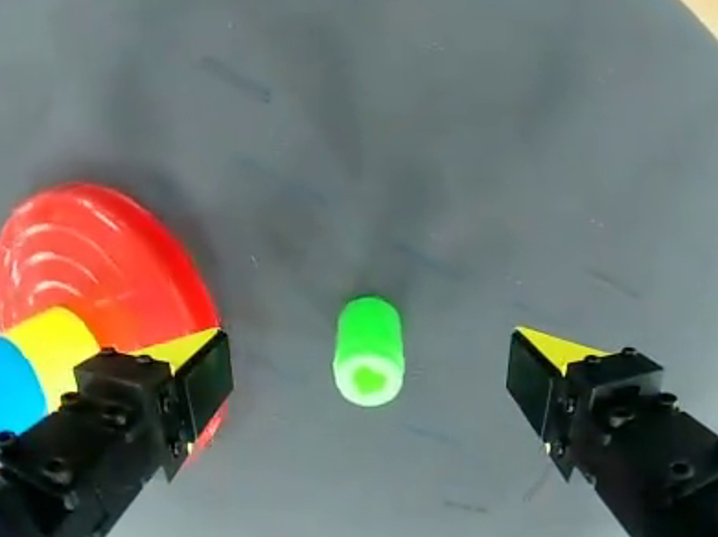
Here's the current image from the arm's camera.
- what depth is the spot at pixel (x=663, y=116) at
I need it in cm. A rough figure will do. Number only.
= 15
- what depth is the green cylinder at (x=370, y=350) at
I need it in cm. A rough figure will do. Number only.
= 13
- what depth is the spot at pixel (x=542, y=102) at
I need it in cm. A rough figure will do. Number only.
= 16
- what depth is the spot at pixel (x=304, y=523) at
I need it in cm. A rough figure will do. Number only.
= 21
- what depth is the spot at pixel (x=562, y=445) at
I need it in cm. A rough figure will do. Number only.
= 8
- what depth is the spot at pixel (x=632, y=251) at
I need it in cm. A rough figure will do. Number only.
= 17
